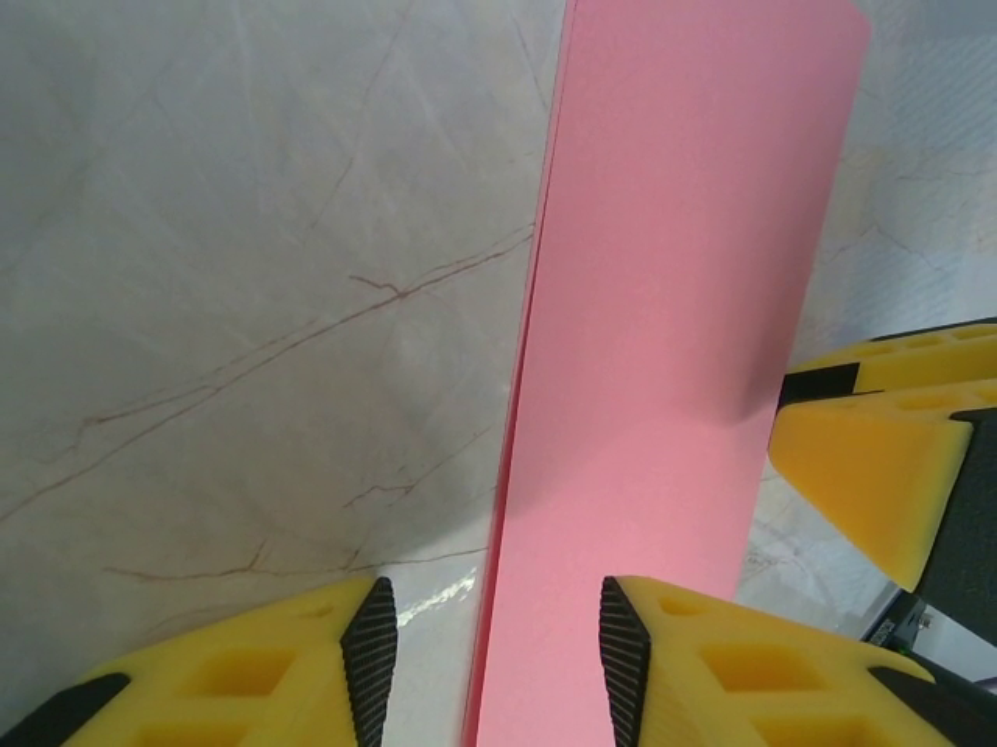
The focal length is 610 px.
What's the offset between my fingertips and the pink sheet at 697,125, per axis of my own frame? Answer: 0.038 metres right, 0.065 metres up, 0.053 metres forward
